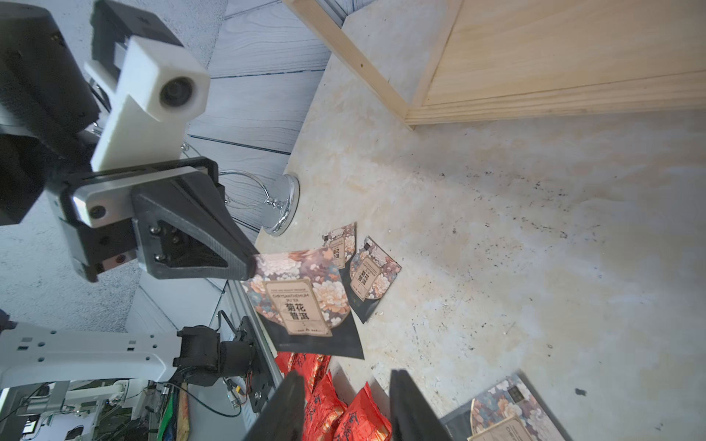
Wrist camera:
Q1. I need the approach-axis distance from the fingertips to the angled red packet at <364, 425>. Give it in millimeters. No need to be exact.
A1. 92

Q2. I need the approach-axis distance from the fingertips to the beige label at <292, 297>. Give it in millimeters. No need to be exact.
A2. 50

Q3. Relative to my fingertips, how far to the side is the angled red packet at <364, 425> in millimeters? No need to be exact. Count right as positive.
A3. 16

